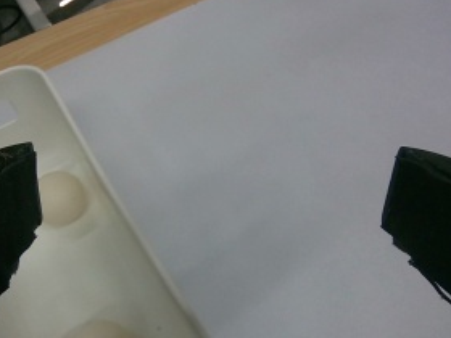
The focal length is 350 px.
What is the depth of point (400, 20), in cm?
40.1
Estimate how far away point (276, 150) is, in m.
0.304
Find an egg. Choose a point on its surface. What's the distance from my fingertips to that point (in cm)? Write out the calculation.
Where the fingertips would meet: at (208, 168), depth ≈ 11.4 cm
Egg: at (62, 198), depth ≈ 25.0 cm
Forward = object depth - fingertip depth = 25.0 - 11.4 = 13.6 cm
Right of the fingertips ≈ -9.3 cm
Down from the fingertips ≈ 3.1 cm
Distance = sqrt(forward^2 + right^2 + down^2) = sqrt(13.6^2 + (-9.3)^2 + 3.1^2) = 16.8 cm
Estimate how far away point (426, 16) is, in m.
0.402
